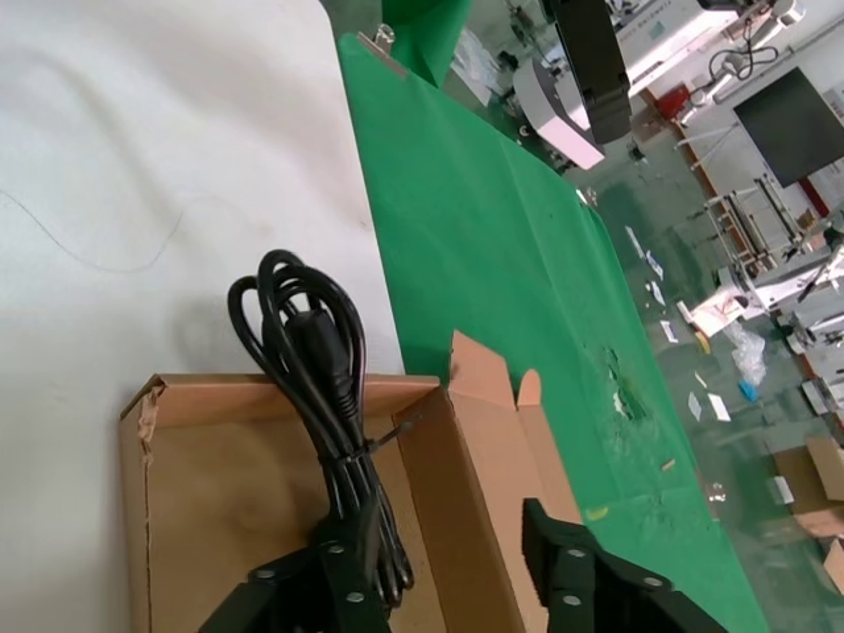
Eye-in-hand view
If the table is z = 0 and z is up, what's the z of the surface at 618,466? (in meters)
0.022

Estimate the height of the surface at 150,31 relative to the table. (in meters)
0.000

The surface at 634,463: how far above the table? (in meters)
0.025

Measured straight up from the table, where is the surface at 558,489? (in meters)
0.020

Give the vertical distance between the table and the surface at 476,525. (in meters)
0.051

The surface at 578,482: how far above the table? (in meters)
0.016

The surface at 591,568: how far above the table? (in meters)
0.191

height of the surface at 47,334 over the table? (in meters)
0.000

